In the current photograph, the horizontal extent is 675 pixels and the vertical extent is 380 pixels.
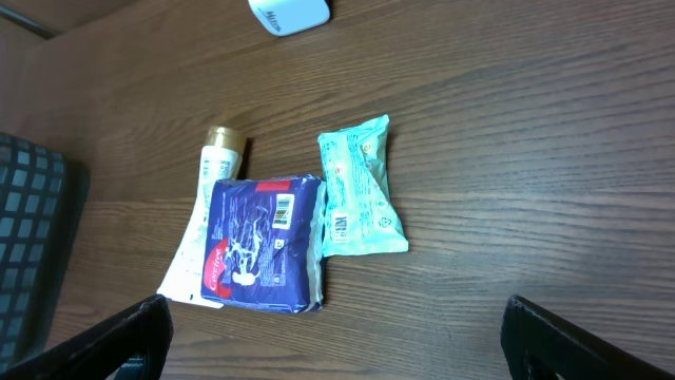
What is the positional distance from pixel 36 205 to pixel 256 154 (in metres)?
0.37

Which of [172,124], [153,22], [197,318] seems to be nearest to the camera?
[197,318]

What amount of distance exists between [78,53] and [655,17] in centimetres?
90.2

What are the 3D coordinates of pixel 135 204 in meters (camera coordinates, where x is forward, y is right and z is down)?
(0.514, -0.301, 0.024)

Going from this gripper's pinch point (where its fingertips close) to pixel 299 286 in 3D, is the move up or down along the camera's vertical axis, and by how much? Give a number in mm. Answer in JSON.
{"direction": "down", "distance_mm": 54}

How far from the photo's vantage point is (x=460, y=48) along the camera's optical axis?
0.34 meters

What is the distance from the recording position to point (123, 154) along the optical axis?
0.55 metres

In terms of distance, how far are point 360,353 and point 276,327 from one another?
0.10m

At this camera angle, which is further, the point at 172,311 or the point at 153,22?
the point at 153,22

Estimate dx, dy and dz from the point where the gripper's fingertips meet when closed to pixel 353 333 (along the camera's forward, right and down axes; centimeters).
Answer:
(23.3, 1.9, 10.4)

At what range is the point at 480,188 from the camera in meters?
0.30

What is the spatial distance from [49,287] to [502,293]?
2.159 ft

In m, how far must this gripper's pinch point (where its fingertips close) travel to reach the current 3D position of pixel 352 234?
0.23

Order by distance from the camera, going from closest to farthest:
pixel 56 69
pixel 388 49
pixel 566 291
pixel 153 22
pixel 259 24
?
1. pixel 566 291
2. pixel 388 49
3. pixel 259 24
4. pixel 153 22
5. pixel 56 69

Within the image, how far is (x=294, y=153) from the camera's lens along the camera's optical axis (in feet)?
1.31

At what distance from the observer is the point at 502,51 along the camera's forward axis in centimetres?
31.7

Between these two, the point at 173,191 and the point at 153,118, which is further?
the point at 153,118

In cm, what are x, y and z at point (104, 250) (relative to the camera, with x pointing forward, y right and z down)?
(52.5, -35.5, 9.7)

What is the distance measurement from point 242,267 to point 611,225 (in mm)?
309

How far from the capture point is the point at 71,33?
2.396 feet

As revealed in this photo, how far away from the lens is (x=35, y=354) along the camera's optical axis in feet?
1.77

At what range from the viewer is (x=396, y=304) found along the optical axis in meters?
0.32

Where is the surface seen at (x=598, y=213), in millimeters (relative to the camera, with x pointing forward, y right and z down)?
(260, 203, 20)

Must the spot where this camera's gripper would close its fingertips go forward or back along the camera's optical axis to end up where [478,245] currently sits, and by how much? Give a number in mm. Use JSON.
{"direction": "forward", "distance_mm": 199}

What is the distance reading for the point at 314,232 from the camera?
33.1 centimetres

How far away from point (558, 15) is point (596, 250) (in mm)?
206

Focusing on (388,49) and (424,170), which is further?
(388,49)
